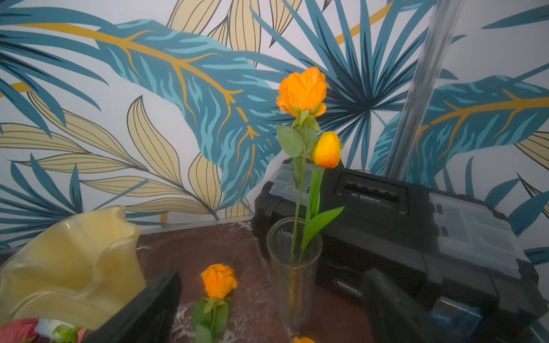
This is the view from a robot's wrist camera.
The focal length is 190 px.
- How far laterally do the gripper fingers have to travel to be aligned with the green stem at pixel (304, 154) (cm)? A rough figure will do. Spell it out.
- right by five centimetres
- Is the gripper going to be short of the green stem at pixel (304, 154) even after moving 7.9 centimetres in the direction it points?
- yes
- How far apart sideways are the gripper tips and the cream-yellow vase, and in what direction (cm)? A rough figure will do. Spell it out.
- left by twenty-nine centimetres
- How far forward is the cream-yellow vase, measured from the fingertips along where the gripper points (cm)? A rough figure will do. Spell it out.
- twelve centimetres
